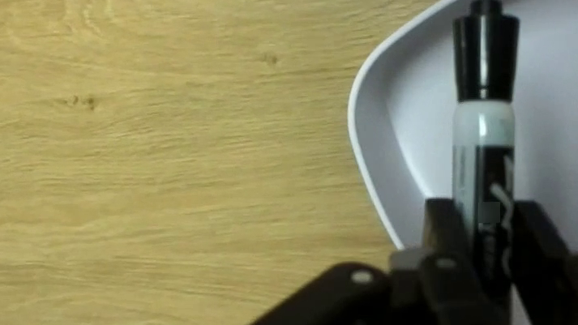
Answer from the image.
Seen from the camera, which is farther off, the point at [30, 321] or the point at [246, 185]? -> the point at [30, 321]
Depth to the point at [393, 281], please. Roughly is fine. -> 0.13 metres
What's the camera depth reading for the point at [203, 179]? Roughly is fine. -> 0.40 metres
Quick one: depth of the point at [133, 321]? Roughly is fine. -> 0.47 metres
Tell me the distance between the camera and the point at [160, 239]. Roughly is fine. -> 0.43 metres
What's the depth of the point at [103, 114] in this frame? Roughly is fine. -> 0.40 metres
